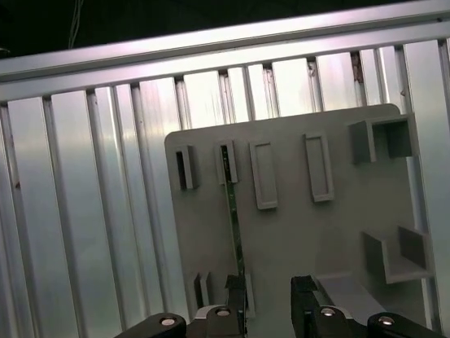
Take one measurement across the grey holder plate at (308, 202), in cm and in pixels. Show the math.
True span ≈ 20.6 cm
Opposite edges: (180, 250), (413, 219)
Span in the image = √((413 - 180)² + (250 - 219)²) = 235 px
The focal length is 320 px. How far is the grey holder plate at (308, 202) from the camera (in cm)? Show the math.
Depth = focal length × true span / span in the image = 320 × 20.6 / 235 = 28.1 cm
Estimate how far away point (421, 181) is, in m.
0.289
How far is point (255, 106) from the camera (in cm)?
28.7
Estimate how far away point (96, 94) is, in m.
0.286
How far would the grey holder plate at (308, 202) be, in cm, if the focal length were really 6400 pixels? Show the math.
Depth = focal length × true span / span in the image = 6400 × 20.6 / 235 = 561.0 cm
